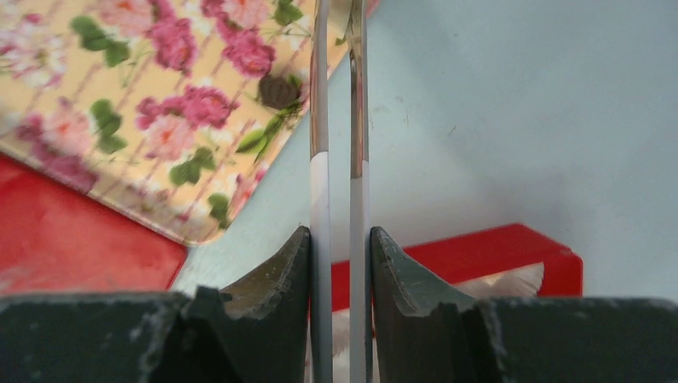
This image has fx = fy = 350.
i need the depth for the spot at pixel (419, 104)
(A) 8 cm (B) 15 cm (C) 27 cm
(C) 27 cm
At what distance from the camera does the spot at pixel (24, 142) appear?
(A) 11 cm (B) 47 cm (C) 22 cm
(C) 22 cm
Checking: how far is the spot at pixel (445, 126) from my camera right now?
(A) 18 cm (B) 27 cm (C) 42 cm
(B) 27 cm
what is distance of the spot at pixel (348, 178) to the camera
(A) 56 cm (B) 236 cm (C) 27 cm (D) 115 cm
(C) 27 cm
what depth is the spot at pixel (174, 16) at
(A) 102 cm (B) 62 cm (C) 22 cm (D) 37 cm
(C) 22 cm
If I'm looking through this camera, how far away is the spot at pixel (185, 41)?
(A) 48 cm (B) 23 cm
(B) 23 cm
